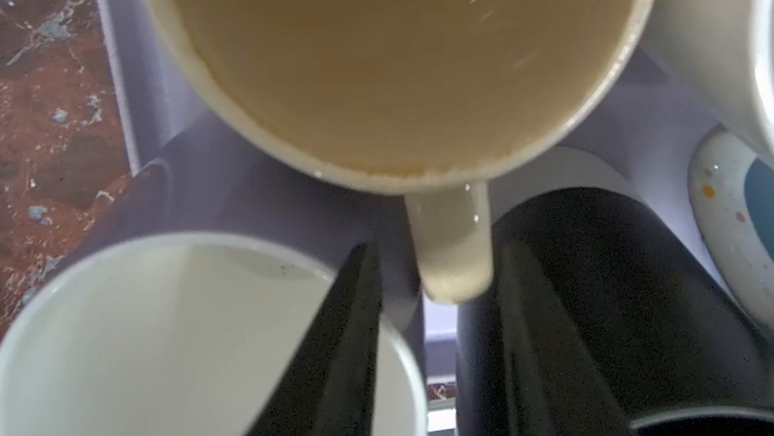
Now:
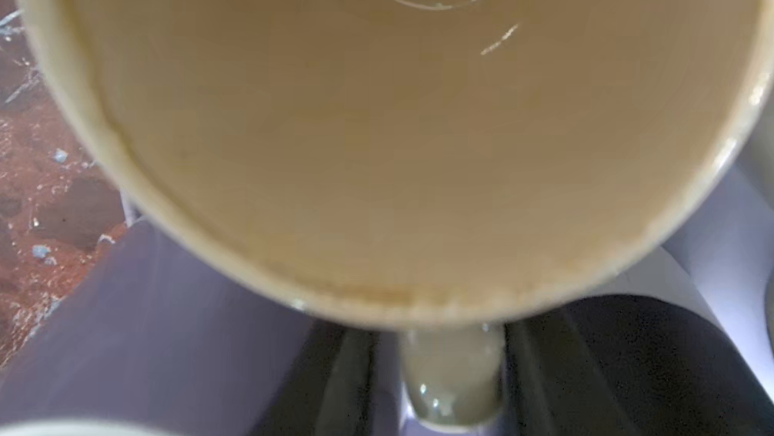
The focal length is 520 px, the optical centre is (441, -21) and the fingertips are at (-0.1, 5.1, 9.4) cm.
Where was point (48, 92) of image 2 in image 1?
[51, 52]
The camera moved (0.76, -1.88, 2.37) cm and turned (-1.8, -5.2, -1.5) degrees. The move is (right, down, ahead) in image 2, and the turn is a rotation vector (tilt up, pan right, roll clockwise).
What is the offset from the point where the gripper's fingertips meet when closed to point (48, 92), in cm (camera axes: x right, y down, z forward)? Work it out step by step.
Same point in image 1: (51, 52)
Lens distortion: small
Corrected for the turn = (51, 52) rotated by (1.8, 5.2, 1.5) degrees = (120, 23)
Disparity in x = 120 - 48 = 72 px
Pixels from centre = 120 - 441 = -321 px
Depth = (focal length × move right - pixels from centre × move ahead) / disparity = (520 × 0.76 - (-321) × 2.37) / 72 = (395.2 - (-760.77)) / 72 = 1155.97 / 72 = 16.1 cm
Right of the camera ≈ -12.2 cm
Down from the camera ≈ 3.3 cm
From the fingertips = (right, down, depth) - fingertips = (-12.2, 3.3, 16.1) - (-0.1, 5.1, 9.4) = (-12.1, -1.8, 6.7) cm
Between the fingers? no
